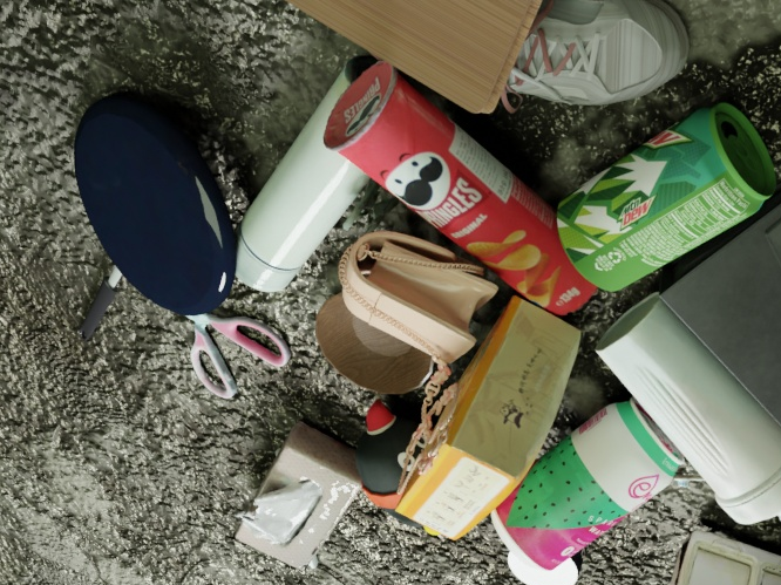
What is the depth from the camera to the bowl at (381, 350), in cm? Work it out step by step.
Edge pixels: (317, 312), (420, 386)
True span parallel to the image plane: about 11.6 cm
Apparent span = sqrt((420 - 317)^2 + (386 - 312)^2) = 127 px
Focal length: about 1080 px
Distance from the camera = focal length * true span / apparent span = 1080 * 11.6 / 127 = 98.6 cm
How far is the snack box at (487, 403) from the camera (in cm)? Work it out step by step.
Edge pixels: (553, 315), (438, 537)
True span parallel to the image plane: about 21.1 cm
Apparent span = sqrt((553 - 438)^2 + (537 - 315)^2) = 250 px
Distance from the camera = focal length * true span / apparent span = 1080 * 21.1 / 250 = 91.2 cm
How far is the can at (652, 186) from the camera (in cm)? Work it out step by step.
Edge pixels: (569, 258), (762, 140)
True span parallel to the image plane: about 16.5 cm
Apparent span = sqrt((762 - 569)^2 + (258 - 140)^2) = 226 px
Distance from the camera = focal length * true span / apparent span = 1080 * 16.5 / 226 = 78.8 cm
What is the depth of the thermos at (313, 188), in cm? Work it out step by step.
Edge pixels: (374, 60), (236, 264)
True span parallel to the image plane: about 20.1 cm
Apparent span = sqrt((374 - 236)^2 + (264 - 60)^2) = 246 px
Distance from the camera = focal length * true span / apparent span = 1080 * 20.1 / 246 = 88.2 cm
